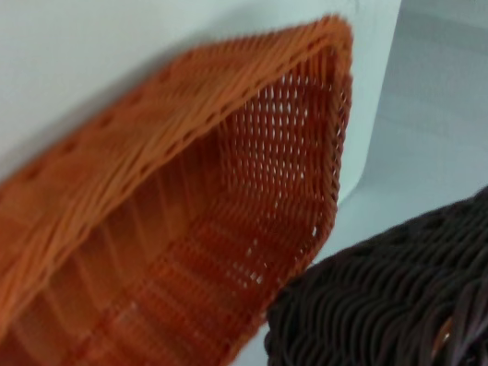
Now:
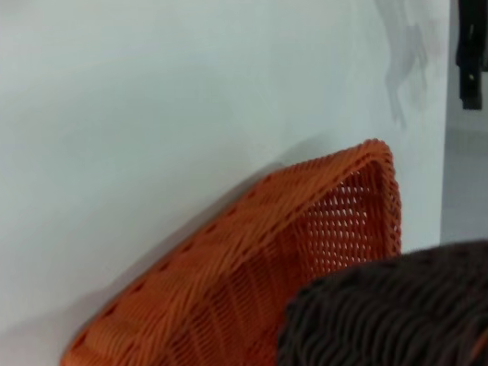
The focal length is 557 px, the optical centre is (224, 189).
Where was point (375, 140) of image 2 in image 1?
[336, 17]
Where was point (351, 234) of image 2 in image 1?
[285, 135]
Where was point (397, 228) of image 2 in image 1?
[340, 132]
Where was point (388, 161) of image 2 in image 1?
[346, 48]
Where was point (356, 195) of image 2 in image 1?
[299, 88]
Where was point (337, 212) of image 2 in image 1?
[272, 107]
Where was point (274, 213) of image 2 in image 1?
[191, 113]
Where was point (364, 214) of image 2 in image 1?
[305, 111]
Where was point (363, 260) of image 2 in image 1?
[295, 167]
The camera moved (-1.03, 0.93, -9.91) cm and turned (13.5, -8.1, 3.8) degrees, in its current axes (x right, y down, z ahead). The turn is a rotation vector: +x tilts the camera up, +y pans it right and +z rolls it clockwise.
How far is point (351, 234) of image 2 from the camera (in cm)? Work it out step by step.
Same point in image 1: (285, 135)
Lens distortion: small
With the camera's turn undone = (285, 135) rotated by (-13.5, 8.1, -3.8) degrees = (368, 261)
Disparity in y = 261 - 234 = 27 px
Pixels from centre = 261 - 189 = 72 px
Depth = (focal length * move down - pixels from centre * move ahead) / disparity = (557 * 0.93 - 72 * (-9.91)) / 27 = (518.01 - (-713.52)) / 27 = 1231.53 / 27 = 45.6 cm
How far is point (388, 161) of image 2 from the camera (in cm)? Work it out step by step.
Same point in image 1: (346, 48)
Lens distortion: small
With the camera's turn undone = (346, 48) rotated by (-13.5, 8.1, -3.8) degrees = (421, 169)
Disparity in x = 421 - 388 = 33 px
Pixels from centre = 421 - 224 = 197 px
Depth = (focal length * move right - pixels from centre * move ahead) / disparity = (557 * (-1.03) - 197 * (-9.91)) / 33 = (-573.71 - (-1952.27)) / 33 = 1378.56 / 33 = 41.8 cm
